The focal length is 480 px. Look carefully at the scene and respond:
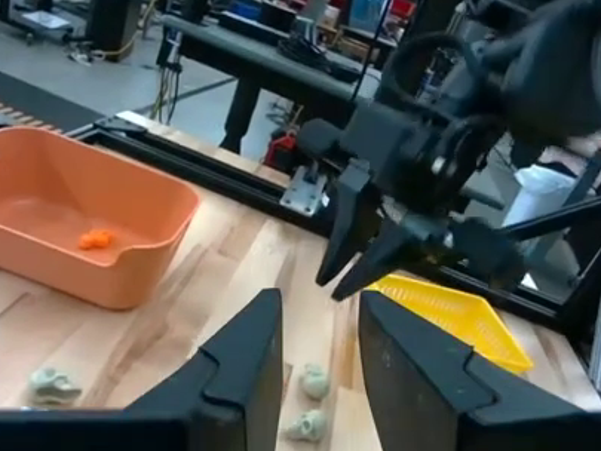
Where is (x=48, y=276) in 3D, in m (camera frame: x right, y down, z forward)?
(-0.209, 0.042, 0.387)

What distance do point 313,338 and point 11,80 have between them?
322.1 cm

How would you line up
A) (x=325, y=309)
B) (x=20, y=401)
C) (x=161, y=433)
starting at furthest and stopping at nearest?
(x=325, y=309), (x=20, y=401), (x=161, y=433)

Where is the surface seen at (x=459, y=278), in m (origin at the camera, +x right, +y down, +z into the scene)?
(0.220, 0.073, 0.680)

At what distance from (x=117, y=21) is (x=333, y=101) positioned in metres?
3.412

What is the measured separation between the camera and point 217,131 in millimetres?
3353

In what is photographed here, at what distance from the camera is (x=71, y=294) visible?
1.306 feet

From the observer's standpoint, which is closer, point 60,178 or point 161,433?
point 161,433

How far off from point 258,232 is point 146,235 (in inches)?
6.51

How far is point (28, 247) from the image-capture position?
37.2 cm

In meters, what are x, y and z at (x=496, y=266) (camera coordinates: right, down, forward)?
(0.112, 0.023, 0.281)

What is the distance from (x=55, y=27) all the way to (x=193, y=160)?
3.704 meters

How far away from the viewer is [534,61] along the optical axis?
249mm

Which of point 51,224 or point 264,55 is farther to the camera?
point 264,55

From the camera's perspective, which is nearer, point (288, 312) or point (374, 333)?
point (374, 333)

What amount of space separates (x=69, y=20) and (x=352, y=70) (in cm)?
376.2

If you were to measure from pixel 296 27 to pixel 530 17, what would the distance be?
3.135ft

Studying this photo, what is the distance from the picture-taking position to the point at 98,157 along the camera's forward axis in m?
0.477

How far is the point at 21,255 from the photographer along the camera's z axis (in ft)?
1.242

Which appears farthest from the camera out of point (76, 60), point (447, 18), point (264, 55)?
point (76, 60)

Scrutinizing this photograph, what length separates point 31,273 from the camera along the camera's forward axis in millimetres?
389

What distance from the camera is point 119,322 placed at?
1.303 feet

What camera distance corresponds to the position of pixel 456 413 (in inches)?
2.42
